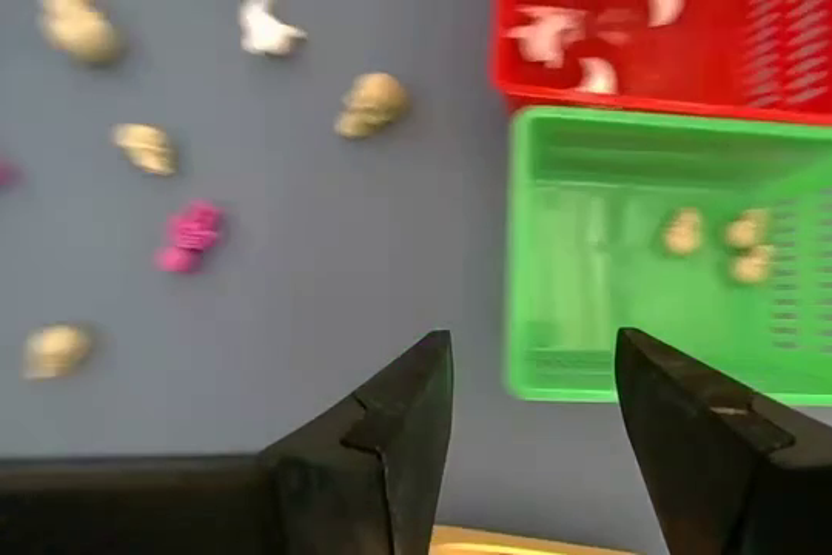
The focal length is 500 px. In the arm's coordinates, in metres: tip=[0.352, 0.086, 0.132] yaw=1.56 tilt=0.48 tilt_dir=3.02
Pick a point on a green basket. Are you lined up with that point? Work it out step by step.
Green basket: at (612, 168)
Where the gripper would land: (487, 351)
Gap right in the image ≈ 0.059 m
Gap up in the image ≈ 0.088 m
Image right, in the arm's axes = (cos(yaw), sin(yaw)) = (cos(1.56), sin(1.56)) = (0.011, 1.000)
Image up, in the arm's axes = (-sin(yaw), cos(yaw)) = (-1.000, 0.011)
Move = gap right × image right + gap up × image up = 0.059 × (0.011, 1.000) + 0.088 × (-1.000, 0.011) = (-0.087, 0.060) m
Goal = tip + move = (0.352, 0.086) + (-0.087, 0.060) = (0.265, 0.146) m
Length of the move = √((-0.087)² + 0.060²) = 0.106 m
Lined up (within 0.02 m)? 0.106 ≥ 0.02, so no
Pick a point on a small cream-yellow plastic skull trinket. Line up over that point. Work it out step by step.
Small cream-yellow plastic skull trinket: at (60, 341)
Where the gripper would land: (487, 351)
Gap right in the image ≈ -0.187 m
Gap up in the image ≈ 0.004 m
Image right, in the arm's axes = (cos(yaw), sin(yaw)) = (cos(1.56), sin(1.56)) = (0.011, 1.000)
Image up, in the arm's axes = (-sin(yaw), cos(yaw)) = (-1.000, 0.011)
Move = gap right × image right + gap up × image up = -0.187 × (0.011, 1.000) + 0.004 × (-1.000, 0.011) = (-0.006, -0.187) m
Goal = tip + move = (0.352, 0.086) + (-0.006, -0.187) = (0.346, -0.101) m
Length of the move = √((-0.006)² + (-0.187)²) = 0.187 m
Lined up before moving (within 0.02 m)? 0.187 ≥ 0.02, so no
